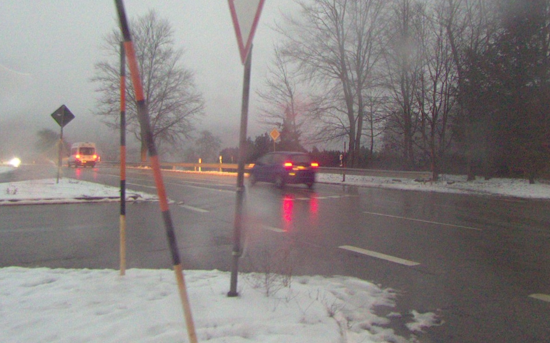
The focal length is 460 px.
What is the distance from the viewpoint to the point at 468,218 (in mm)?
10469

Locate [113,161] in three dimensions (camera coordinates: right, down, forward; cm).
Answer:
(-159, -9, 444)

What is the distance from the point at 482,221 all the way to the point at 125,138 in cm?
921

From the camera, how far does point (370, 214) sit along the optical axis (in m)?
10.7

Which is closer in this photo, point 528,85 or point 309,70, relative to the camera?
point 528,85

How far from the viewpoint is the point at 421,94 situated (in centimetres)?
2464

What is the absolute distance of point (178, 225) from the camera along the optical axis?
28.0 ft

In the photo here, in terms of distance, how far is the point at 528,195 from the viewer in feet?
56.1

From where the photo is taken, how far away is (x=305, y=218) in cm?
979

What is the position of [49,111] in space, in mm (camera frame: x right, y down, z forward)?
(-8092, -2044, 15913)

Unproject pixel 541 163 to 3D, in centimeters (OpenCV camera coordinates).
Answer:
(1403, -47, 2509)

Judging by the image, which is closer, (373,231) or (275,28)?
(275,28)

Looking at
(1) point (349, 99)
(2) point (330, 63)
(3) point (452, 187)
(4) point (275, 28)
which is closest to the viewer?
(4) point (275, 28)

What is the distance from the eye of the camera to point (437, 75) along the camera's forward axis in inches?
939

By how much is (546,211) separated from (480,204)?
1.74 metres

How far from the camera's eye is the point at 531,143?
78.6 ft

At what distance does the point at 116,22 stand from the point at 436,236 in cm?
711

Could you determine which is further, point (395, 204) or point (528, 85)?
point (528, 85)

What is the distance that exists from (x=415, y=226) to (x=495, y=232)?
4.61 ft

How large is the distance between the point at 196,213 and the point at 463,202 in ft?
25.3

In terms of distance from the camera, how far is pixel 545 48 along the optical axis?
2372cm

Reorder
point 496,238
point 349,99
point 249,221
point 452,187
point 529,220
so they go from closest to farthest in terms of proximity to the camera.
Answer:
point 496,238
point 249,221
point 529,220
point 452,187
point 349,99

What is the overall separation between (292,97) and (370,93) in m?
5.63
